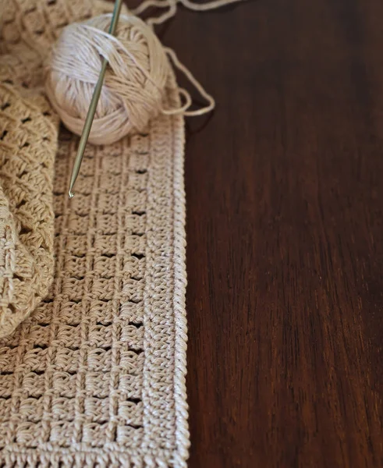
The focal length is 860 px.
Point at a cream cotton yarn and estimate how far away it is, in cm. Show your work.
Position in the image: (119, 82)
Edge pixels: (74, 132), (141, 21)
Size in pixels = √((141 - 74)² + (132 - 21)²) = 130 px
True size ≈ 6.0 cm
Depth = focal length × true size / size in pixels = 860 × 6.0 / 130 = 39.7 cm
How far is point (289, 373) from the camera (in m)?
0.36
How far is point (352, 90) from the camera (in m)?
0.44
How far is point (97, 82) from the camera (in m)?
0.39
